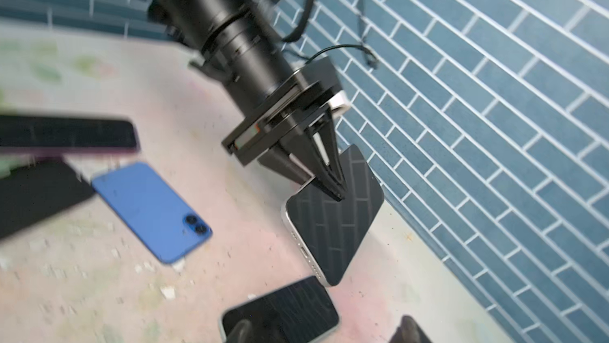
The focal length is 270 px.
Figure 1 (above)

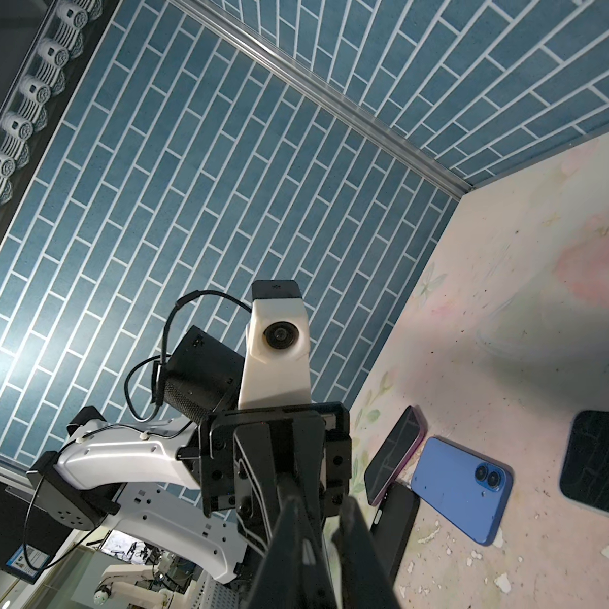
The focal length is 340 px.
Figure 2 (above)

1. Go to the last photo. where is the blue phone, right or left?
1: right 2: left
1
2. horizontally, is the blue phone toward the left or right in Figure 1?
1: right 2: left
2
